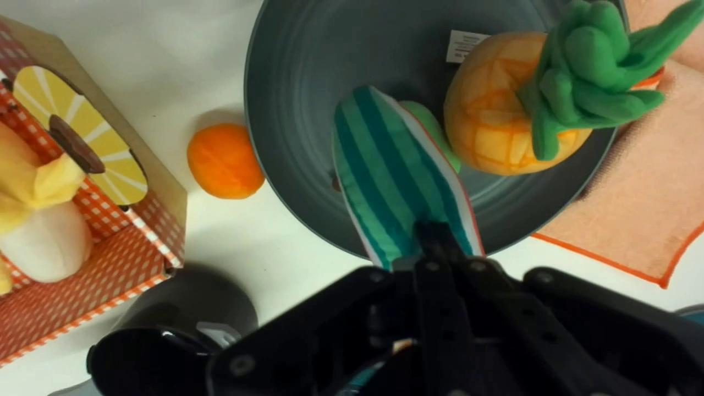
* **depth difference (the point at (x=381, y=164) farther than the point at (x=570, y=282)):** 62 millimetres
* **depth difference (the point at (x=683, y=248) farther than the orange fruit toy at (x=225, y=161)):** 83 millimetres
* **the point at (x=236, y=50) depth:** 282 millimetres
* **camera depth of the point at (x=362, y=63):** 285 millimetres
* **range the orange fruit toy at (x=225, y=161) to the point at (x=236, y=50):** 78 millimetres
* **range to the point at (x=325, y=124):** 303 millimetres
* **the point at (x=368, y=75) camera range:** 289 millimetres
